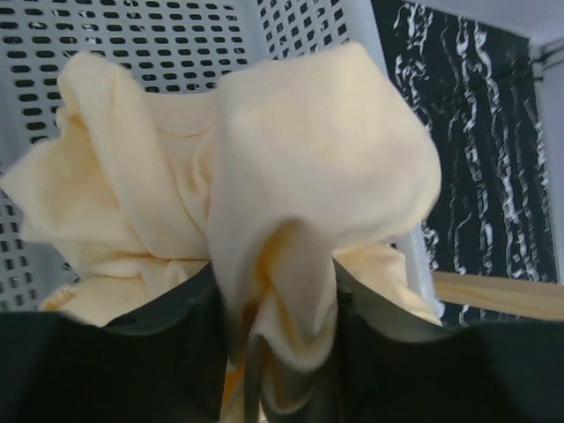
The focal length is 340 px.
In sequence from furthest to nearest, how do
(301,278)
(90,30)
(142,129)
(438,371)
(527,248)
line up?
(527,248) → (90,30) → (142,129) → (301,278) → (438,371)

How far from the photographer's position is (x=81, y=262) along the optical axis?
164mm

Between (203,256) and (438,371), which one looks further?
(203,256)

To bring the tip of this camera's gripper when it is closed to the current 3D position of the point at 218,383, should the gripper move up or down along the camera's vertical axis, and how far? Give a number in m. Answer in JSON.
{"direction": "down", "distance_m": 0.039}

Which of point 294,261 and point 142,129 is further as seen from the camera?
point 142,129

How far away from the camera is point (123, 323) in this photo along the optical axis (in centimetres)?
7.1

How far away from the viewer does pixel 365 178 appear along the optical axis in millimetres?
113

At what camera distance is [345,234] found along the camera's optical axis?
0.10 meters

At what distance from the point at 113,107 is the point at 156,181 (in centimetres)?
3.7

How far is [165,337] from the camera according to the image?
65 mm

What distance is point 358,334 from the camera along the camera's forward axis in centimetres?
8.2

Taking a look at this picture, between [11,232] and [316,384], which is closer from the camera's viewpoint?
[316,384]

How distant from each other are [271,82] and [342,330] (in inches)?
3.28

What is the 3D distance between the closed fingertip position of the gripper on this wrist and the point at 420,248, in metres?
0.12

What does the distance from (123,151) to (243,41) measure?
177mm

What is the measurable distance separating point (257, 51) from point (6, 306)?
0.25 metres

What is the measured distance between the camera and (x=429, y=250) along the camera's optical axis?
0.39 meters

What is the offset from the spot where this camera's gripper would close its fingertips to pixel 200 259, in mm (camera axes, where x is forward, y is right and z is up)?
(11, -37, -2)

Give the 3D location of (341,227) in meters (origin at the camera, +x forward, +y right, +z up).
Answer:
(0.103, 0.017, -0.004)

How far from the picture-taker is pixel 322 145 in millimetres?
113

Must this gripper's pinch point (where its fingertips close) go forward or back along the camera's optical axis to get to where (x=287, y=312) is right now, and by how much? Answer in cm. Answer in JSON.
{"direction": "back", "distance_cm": 4.4}

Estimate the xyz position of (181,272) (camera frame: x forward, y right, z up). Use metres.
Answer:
(0.156, -0.046, -0.026)

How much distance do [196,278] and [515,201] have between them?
0.50 meters

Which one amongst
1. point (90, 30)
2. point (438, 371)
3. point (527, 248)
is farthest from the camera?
point (527, 248)

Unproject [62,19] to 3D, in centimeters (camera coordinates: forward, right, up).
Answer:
(22.6, -14.7, 13.0)

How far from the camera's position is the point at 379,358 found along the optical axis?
73mm

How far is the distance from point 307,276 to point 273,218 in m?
0.02
